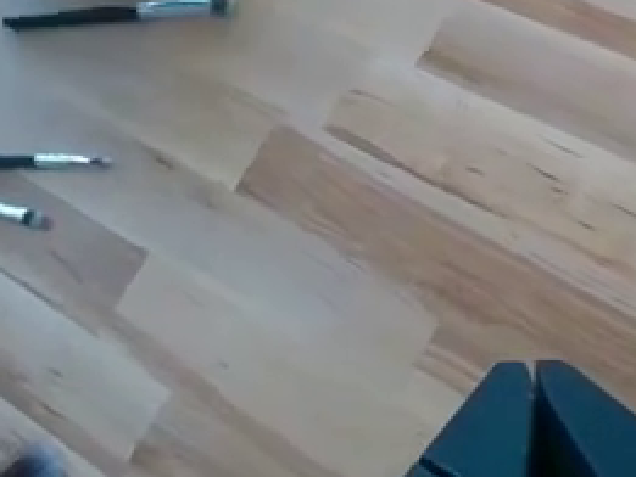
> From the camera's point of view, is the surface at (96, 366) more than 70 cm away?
no
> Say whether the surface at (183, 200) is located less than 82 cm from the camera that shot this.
yes
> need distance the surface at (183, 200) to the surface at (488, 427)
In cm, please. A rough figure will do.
I get 32 cm.
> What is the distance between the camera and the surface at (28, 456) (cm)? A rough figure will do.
37 cm or so.
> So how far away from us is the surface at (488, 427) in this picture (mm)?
Somewhere near 80 mm.
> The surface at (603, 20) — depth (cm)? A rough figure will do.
The camera is 34 cm from the surface at (603, 20).
